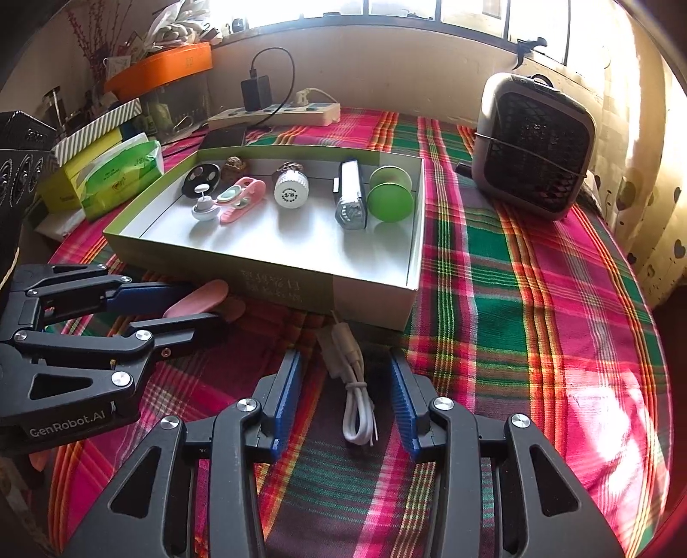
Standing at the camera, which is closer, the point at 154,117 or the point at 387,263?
the point at 387,263

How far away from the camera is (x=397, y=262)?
16.7cm

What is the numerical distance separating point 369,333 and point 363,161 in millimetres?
155

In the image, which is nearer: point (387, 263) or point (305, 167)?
point (387, 263)

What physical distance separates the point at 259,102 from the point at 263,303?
1.375 ft

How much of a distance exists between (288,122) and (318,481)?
1.499 feet

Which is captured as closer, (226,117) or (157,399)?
(157,399)

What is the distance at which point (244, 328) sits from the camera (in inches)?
5.51

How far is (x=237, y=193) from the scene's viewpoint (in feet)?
0.620

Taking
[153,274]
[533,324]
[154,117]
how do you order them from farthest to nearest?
[154,117] → [153,274] → [533,324]

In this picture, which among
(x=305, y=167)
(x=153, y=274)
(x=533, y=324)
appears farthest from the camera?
(x=305, y=167)

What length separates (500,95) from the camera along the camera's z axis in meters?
0.149

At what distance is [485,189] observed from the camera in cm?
22.2

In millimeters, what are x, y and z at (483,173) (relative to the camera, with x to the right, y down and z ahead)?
(135, -110, 210)

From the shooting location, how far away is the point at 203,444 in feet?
0.201

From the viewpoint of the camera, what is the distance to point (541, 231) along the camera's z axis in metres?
0.196

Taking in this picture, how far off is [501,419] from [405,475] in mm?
56

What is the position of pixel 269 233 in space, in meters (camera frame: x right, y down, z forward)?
(-0.054, -0.040, 0.188)

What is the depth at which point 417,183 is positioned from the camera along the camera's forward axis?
0.686 ft

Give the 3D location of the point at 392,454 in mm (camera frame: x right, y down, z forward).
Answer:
(22, 73, 99)

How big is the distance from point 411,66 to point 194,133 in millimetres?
463

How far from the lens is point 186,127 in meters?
0.454

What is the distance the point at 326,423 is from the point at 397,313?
6.2 cm
